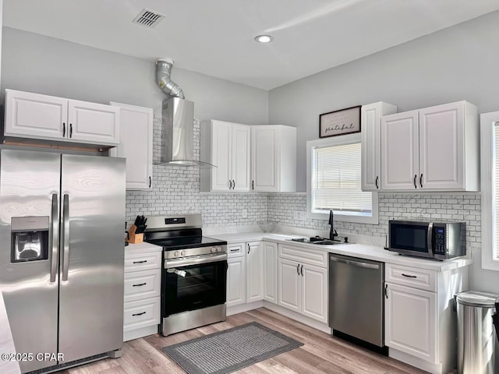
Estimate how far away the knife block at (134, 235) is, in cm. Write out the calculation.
Opposite edges: (133, 224), (133, 243)
True size ≈ 21.5 cm
Size in pixels = 243 - 224 = 19 px
Focal length ≈ 360 px
Depth = focal length * true size / size in pixels = 360 * 21.5 / 19 = 407.4 cm
